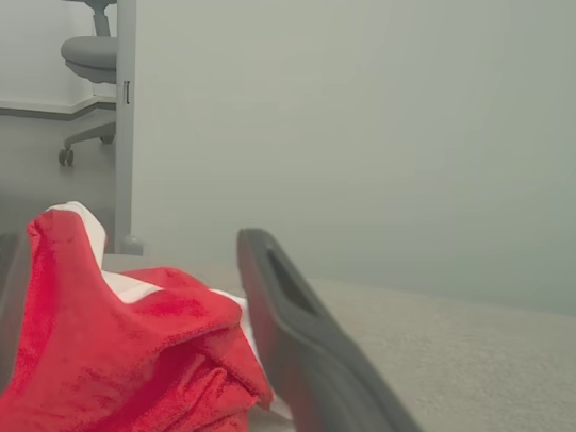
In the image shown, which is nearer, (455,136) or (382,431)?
(382,431)

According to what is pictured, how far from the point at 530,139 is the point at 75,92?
2.56 metres

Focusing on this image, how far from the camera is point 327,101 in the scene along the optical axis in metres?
0.76

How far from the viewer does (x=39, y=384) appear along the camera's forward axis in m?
0.22

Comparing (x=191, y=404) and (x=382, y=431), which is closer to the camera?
(x=382, y=431)

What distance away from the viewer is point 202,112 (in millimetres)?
769

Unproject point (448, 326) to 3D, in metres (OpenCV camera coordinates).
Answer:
(0.124, 0.088, 0.468)

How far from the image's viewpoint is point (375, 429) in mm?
67

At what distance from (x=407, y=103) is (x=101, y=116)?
2.39 metres

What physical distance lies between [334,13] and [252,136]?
0.19 metres

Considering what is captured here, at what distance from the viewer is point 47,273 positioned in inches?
11.07

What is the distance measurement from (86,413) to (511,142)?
2.231ft

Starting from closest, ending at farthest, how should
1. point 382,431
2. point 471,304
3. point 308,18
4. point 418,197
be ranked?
point 382,431 < point 471,304 < point 308,18 < point 418,197

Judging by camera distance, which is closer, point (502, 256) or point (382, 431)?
point (382, 431)

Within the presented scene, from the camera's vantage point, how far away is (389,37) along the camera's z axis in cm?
72.3

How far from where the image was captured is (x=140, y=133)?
2.576ft

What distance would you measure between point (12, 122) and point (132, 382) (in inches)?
109.03

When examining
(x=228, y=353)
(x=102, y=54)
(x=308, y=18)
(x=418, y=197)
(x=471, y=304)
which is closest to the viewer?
(x=228, y=353)

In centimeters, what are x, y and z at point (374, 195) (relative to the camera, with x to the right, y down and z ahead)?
(11.6, -2.9, 79.8)

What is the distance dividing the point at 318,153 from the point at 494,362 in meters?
0.42

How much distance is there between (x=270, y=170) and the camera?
79.4 centimetres

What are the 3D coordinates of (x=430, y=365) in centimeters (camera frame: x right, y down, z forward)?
(9.6, 10.4, 40.4)

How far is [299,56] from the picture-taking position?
735 millimetres
